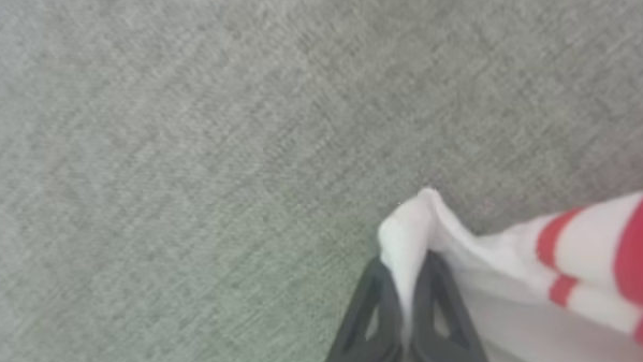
Input: How far back from the lens is pixel (490,194)? Measure in metres. Roughly is fine. Digits only.
Output: 0.09
Input: In the actual world, pixel (423,170) is how far from pixel (327,30)? Measure in metres. Roughly is fine. Digits only.
Output: 0.03
Input: What's the camera's distance to pixel (382,86)? Measure in metres. Roughly is fine. Digits only.
Output: 0.10
Input: Pixel (382,86) to pixel (502,102), how far? Measure in metres. Roughly is fine. Digits only.
Output: 0.02
Input: As seen in the photo, which lies farther from the camera: pixel (212,206) or pixel (502,102)?
Output: pixel (212,206)
